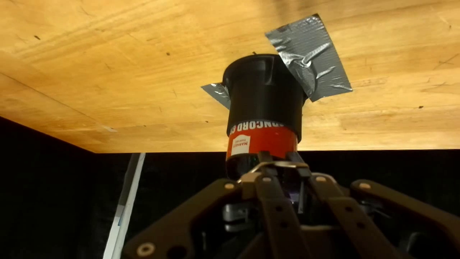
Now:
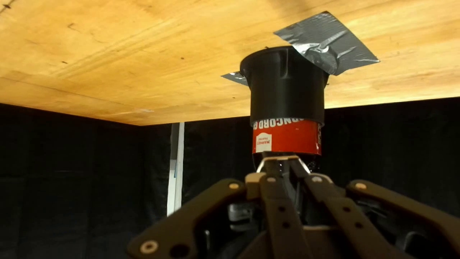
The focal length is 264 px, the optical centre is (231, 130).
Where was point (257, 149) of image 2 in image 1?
[233, 152]
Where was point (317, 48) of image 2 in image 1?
[301, 61]
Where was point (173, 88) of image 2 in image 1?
[147, 97]
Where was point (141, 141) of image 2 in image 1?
[91, 172]
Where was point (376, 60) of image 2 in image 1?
[349, 88]
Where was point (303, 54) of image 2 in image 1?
[287, 65]
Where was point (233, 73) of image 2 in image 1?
[214, 84]
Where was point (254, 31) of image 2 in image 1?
[246, 29]
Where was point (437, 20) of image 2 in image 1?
[407, 45]
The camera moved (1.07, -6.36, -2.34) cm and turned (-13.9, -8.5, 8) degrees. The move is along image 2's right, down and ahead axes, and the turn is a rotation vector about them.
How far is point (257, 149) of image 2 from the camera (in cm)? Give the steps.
Match in image 1: (233, 152)
Lens distortion: small
Without the rotation = (233, 152) rotated by (13.9, 8.5, -8) degrees = (271, 84)
Parallax in y = 84 − 149 = -65 px
Pixels from centre = 84 − 130 = -46 px
Depth = (focal length × move down − pixels from centre × move ahead) ÷ parallax = (264 × (-6.36) − (-46) × (-2.34)) ÷ (-65) = (-1679.04 − 107.64) ÷ (-65) = -1786.68 ÷ (-65) = 27.5 cm
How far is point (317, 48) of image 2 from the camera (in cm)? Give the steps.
Match in image 1: (301, 61)
Lens distortion: small
Without the rotation = (301, 61) rotated by (13.9, 8.5, -8) degrees = (338, -34)
Parallax in y = -34 − 48 = -82 px
Pixels from centre = -34 − 130 = -164 px
Depth = (focal length × move down − pixels from centre × move ahead) ÷ parallax = (264 × (-6.36) − (-164) × (-2.34)) ÷ (-82) = (-1679.04 − 383.76) ÷ (-82) = -2062.8 ÷ (-82) = 25.2 cm
